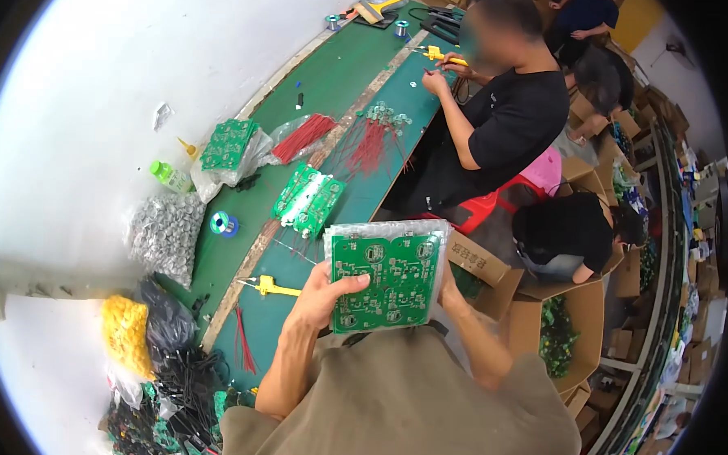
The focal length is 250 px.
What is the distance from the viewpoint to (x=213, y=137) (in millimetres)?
638

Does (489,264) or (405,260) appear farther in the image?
(489,264)

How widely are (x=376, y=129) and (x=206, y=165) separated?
0.52 meters

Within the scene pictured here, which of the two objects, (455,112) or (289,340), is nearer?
(289,340)

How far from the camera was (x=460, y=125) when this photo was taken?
0.58 meters

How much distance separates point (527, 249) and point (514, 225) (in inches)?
5.81

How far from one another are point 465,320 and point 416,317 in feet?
0.27

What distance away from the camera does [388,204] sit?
0.90 metres

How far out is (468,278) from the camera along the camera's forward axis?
1.32m

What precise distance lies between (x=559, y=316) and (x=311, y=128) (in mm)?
1613

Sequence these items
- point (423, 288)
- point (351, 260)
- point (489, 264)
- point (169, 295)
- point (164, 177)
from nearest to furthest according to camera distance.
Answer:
point (351, 260), point (423, 288), point (164, 177), point (169, 295), point (489, 264)

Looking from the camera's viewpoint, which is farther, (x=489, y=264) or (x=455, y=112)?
(x=489, y=264)

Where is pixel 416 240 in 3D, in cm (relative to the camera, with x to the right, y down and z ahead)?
(6.7, 1.6, 31.0)

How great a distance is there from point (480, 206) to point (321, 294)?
87.8 centimetres

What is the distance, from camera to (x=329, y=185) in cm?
64.1

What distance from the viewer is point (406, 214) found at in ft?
2.89

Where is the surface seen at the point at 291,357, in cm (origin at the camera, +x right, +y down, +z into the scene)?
(-10.4, 18.8, 31.6)

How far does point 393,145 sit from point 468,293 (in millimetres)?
1054

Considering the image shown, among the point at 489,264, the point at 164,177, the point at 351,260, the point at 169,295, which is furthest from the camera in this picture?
the point at 489,264

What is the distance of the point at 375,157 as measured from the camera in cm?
70.4

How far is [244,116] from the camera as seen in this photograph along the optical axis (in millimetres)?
732

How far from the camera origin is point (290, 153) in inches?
27.33

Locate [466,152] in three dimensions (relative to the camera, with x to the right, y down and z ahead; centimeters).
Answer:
(26.0, -19.0, 57.4)
